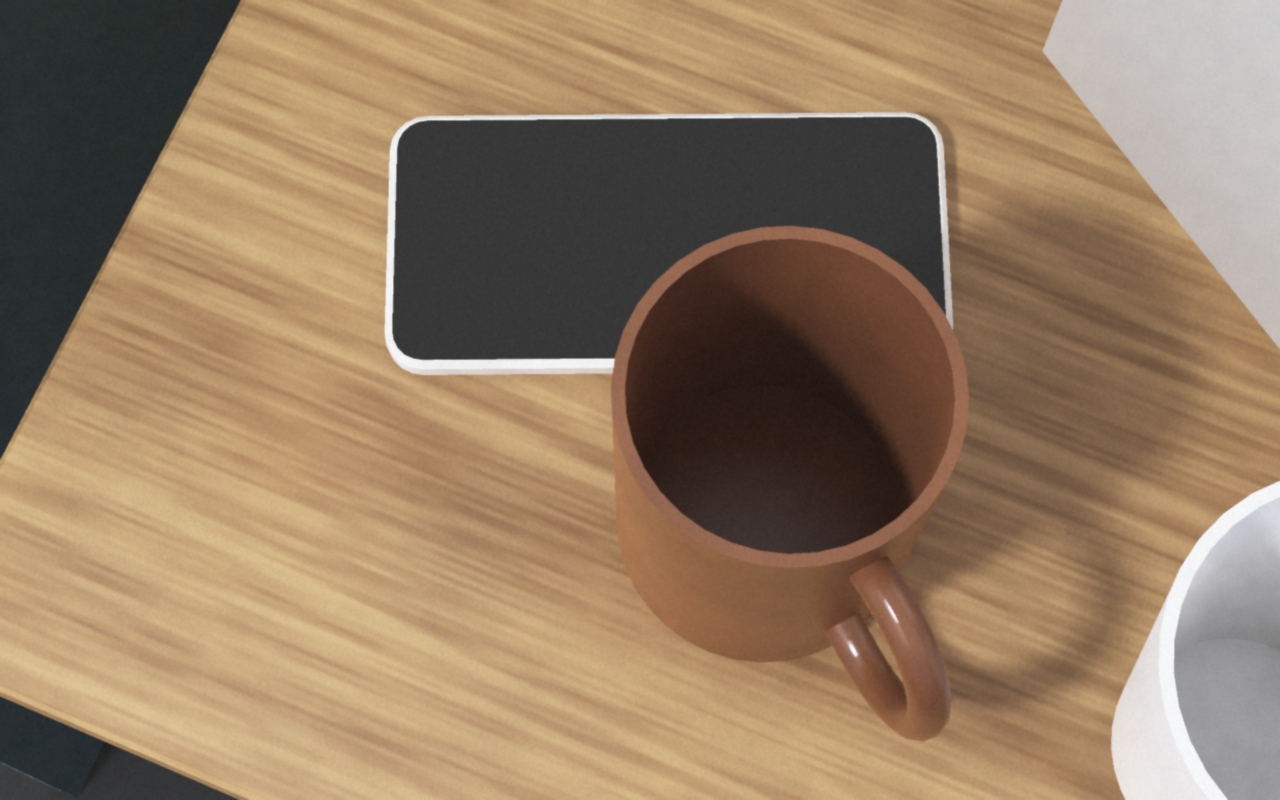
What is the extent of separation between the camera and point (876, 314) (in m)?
0.500

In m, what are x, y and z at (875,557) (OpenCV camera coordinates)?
(0.051, 0.034, 0.466)

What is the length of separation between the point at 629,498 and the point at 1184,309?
0.619ft

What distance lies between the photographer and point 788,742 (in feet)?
1.821

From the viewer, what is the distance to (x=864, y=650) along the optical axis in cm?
53.1

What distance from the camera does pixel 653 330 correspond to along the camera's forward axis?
1.602 feet

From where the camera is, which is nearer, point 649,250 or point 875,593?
point 875,593

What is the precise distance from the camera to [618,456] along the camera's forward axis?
475 millimetres

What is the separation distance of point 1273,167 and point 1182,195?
0.054 meters

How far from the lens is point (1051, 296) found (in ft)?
1.938

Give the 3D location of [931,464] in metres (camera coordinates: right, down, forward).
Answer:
(0.067, 0.015, 0.499)

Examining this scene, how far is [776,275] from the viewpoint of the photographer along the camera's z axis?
0.498 metres

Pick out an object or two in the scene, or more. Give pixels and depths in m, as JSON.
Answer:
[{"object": "phone", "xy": [616, 211], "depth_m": 0.589}]

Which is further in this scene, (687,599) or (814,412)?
(814,412)

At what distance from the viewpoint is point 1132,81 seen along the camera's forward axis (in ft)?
1.882

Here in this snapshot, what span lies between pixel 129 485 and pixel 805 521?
17.9 cm

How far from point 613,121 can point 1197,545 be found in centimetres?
21.7
